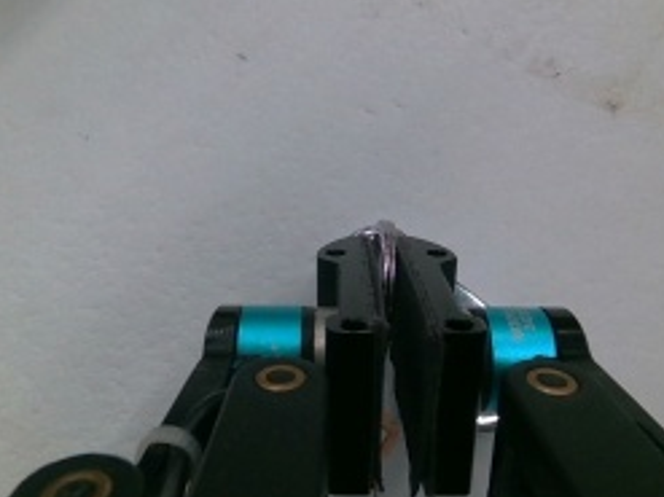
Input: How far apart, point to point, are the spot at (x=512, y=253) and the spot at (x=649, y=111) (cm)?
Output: 4.9 cm
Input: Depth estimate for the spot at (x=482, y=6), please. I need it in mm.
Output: 148 mm
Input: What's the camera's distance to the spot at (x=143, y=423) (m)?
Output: 0.119 m
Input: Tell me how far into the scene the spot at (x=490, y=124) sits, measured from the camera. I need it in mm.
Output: 138 mm
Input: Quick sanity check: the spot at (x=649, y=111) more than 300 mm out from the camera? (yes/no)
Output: no
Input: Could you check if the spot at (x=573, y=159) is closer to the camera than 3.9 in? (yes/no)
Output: no
